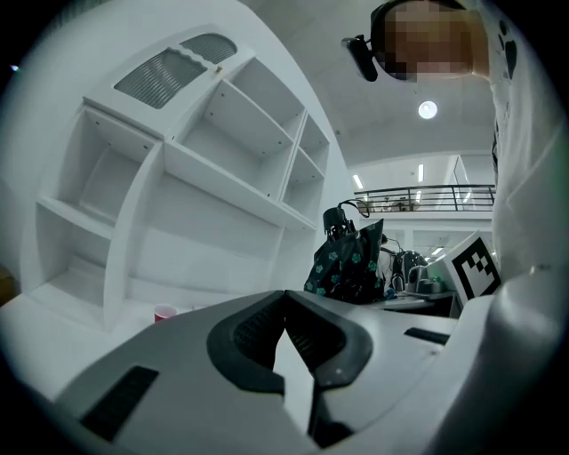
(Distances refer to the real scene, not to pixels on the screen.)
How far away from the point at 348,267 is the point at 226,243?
650 mm

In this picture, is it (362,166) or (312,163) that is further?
(362,166)

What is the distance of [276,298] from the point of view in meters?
0.095

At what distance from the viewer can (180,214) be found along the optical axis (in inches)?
20.69

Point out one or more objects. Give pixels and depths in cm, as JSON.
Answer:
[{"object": "umbrella", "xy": [346, 262], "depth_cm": 16.0}]

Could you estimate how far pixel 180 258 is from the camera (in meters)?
0.522

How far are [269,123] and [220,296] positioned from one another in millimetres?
913

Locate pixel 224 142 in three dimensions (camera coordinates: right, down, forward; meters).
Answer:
(-0.322, -0.459, 0.629)

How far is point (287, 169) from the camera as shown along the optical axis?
1.956ft

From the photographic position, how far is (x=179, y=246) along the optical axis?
0.520m

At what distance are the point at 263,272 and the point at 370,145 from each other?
5.718 metres

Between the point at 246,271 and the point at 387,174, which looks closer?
the point at 246,271

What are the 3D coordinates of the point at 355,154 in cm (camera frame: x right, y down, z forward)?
(278.1, -281.9, 449.6)

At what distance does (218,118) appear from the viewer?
1.770 feet

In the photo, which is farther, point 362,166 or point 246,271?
point 362,166

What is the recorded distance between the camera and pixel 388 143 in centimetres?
370.8

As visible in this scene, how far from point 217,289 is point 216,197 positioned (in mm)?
481

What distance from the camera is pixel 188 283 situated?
53.3cm
